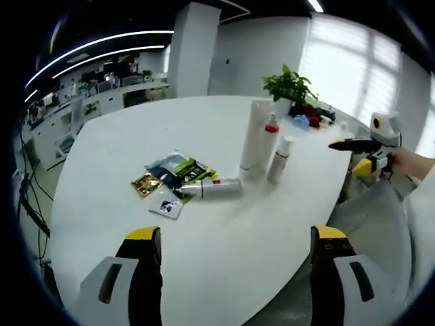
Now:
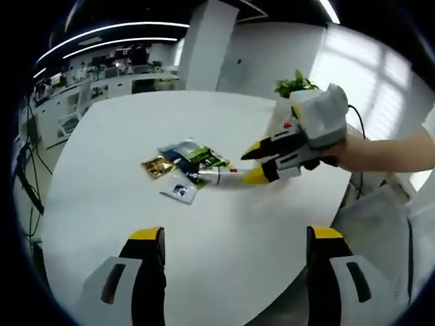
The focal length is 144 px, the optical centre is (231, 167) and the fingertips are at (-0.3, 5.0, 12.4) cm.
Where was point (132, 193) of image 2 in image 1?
[124, 213]
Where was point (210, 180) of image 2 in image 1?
[194, 194]
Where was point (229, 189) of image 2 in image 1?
[214, 201]
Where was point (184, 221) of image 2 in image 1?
[172, 236]
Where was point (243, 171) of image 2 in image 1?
[228, 181]
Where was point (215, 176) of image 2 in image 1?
[199, 189]
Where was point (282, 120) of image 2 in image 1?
[260, 124]
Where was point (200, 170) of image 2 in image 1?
[184, 184]
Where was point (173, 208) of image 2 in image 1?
[161, 224]
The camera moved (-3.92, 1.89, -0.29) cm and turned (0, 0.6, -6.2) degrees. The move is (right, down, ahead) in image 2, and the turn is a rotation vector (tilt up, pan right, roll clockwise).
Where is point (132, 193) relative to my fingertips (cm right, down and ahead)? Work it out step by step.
In image 1: (124, 213)
Lens distortion: too large to triangulate
Depth: about 21.3 cm
Right of the camera: about -18.0 cm
Down from the camera: about 4.8 cm
Offset = (right, down, depth) - fingertips = (-18.0, 4.8, 21.3) - (-0.3, 5.0, 12.4) = (-17.7, -0.2, 8.9) cm
Is that point where the fingertips would close? no
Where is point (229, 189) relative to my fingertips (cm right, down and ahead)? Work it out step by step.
In image 1: (214, 201)
Lens distortion: small
Corrected for the turn = (214, 201) rotated by (0, -0.6, 6.2) degrees = (209, 199)
Disparity in x = 209 - 229 = -20 px
Pixels from centre = 209 - 231 = -22 px
Depth = (focal length * move right - pixels from centre * move ahead) / disparity = (144 * (-3.92) - (-22) * (-0.29)) / (-20) = (-564.48 - 6.38) / (-20) = -570.86 / (-20) = 28.5 cm
Right of the camera = (x - centre x) * depth / focal length = (229 - 231) * 28.5 / 144 = -0.4 cm
Down from the camera = (y - centre y) * depth / focal length = (189 - 167) * 28.5 / 144 = 4.4 cm
Offset = (right, down, depth) - fingertips = (-0.4, 4.4, 28.5) - (-0.3, 5.0, 12.4) = (-0.1, -0.6, 16.1) cm
Is that point where the fingertips would close? no
